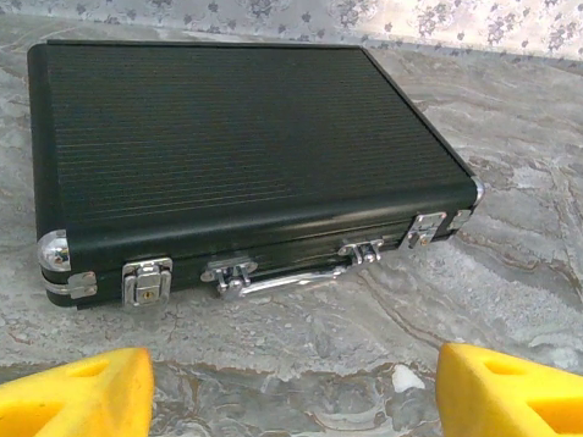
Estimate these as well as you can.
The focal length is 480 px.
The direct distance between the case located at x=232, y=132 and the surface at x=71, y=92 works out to 4.4 inches.
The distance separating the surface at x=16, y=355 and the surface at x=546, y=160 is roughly 20.6 inches.
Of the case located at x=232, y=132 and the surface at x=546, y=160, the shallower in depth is the case located at x=232, y=132.
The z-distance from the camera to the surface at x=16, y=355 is 10.4 inches.
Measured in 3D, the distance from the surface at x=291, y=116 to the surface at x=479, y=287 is 7.8 inches.
